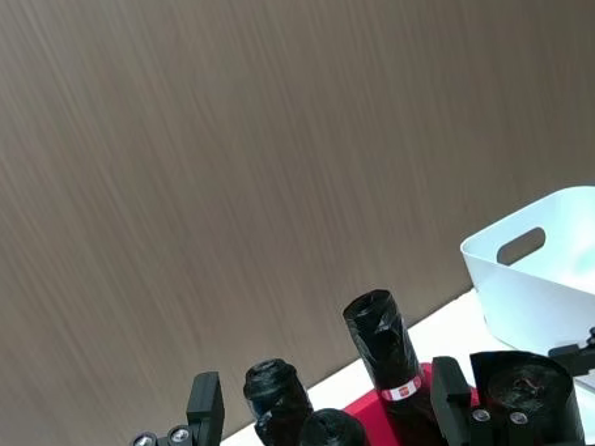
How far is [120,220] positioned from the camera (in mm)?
501

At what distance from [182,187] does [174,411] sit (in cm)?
23.7

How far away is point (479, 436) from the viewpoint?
0.147 m

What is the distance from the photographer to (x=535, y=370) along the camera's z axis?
0.921ft

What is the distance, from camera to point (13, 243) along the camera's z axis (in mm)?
465

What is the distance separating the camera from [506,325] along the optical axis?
1.787ft

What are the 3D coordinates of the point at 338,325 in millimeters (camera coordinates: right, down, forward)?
(49, 122, 623)

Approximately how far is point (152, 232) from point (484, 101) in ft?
1.485

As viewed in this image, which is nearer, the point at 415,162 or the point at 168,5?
the point at 168,5

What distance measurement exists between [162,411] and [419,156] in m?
0.416

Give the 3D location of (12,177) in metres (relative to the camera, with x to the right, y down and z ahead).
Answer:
(-0.253, -0.041, 0.457)

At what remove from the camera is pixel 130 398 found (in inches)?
20.80

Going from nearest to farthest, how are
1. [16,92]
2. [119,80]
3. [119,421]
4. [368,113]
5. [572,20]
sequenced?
[16,92], [119,80], [119,421], [368,113], [572,20]

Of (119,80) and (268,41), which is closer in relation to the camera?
(119,80)

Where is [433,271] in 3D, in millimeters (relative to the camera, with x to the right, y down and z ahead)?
(178, 63, 674)

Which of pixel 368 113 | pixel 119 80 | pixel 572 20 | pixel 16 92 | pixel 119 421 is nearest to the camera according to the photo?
pixel 16 92

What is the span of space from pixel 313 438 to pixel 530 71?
609 millimetres

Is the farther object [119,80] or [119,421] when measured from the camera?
[119,421]

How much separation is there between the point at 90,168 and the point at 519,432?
437 mm

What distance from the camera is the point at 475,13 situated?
2.109 feet

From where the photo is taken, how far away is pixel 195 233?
534mm

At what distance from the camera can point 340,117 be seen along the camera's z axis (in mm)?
584

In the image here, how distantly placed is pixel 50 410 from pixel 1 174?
0.227 m
